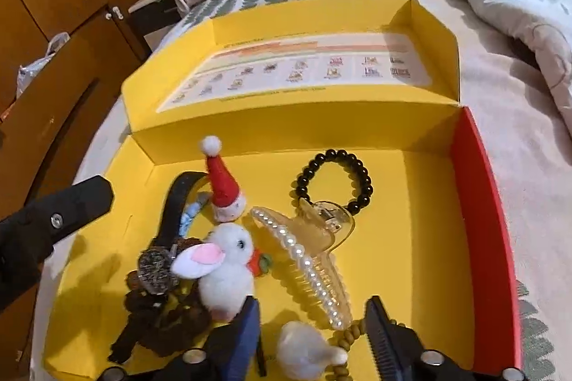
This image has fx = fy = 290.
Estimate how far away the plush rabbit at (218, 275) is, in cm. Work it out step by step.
Physical span ≈ 4.4 cm
Edge pixels: (199, 292), (253, 245)
Apparent span = √((253 - 199)² + (292 - 245)²) = 72 px
Distance = focal length × physical span / apparent span = 290 × 4.4 / 72 = 17.7 cm
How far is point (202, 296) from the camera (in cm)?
16.2
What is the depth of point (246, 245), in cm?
17.4
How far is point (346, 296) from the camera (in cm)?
17.2
